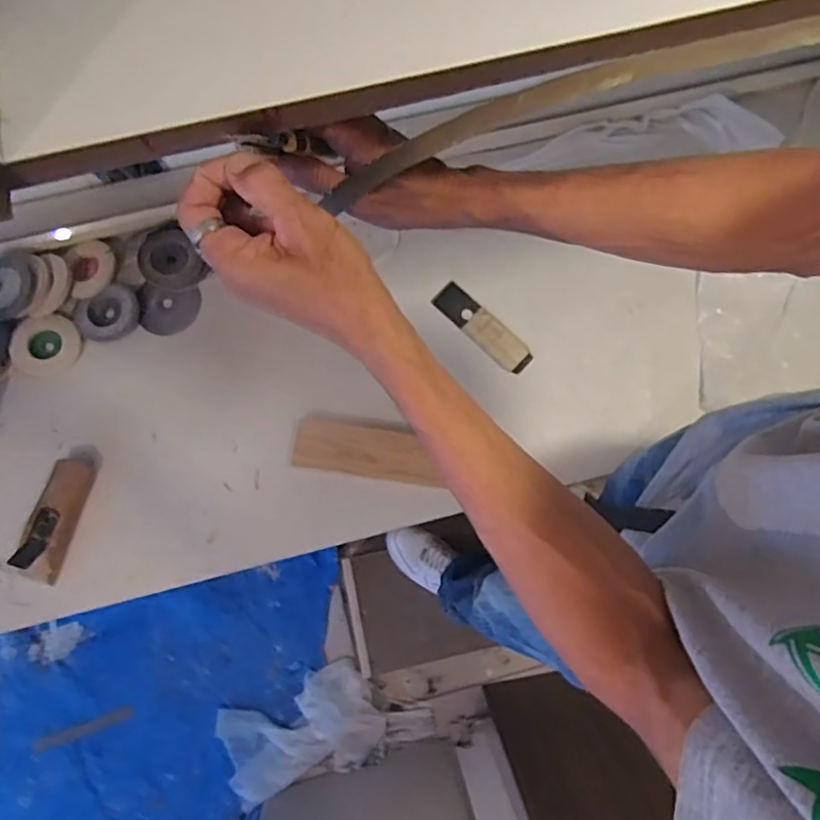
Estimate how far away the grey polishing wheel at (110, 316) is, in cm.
91.5
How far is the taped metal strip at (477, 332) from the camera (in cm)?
93.0
